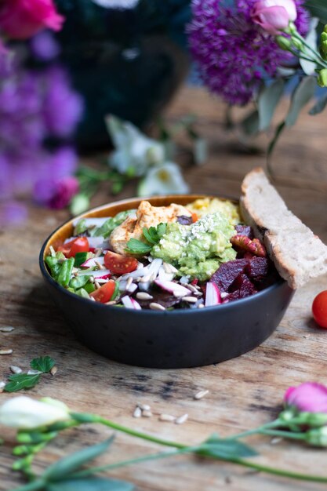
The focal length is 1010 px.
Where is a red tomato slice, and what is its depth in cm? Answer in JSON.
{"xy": [120, 263], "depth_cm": 73.8}
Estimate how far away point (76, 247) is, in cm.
77.2
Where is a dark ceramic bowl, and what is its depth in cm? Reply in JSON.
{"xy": [172, 325], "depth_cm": 68.4}
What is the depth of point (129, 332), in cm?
69.6
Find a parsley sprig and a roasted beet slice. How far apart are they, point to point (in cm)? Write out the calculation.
Parsley sprig: at (28, 377), depth ≈ 71.5 cm
Roasted beet slice: at (228, 273), depth ≈ 71.5 cm
Gap across the image ≈ 16.0 cm
Depth gap = 71.5 - 71.5 = 0.0 cm
Straight-line distance = √(gap across the image² + depth gap²) = √(16.0² + 0.0²) = 16.0 cm
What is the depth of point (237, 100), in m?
0.907
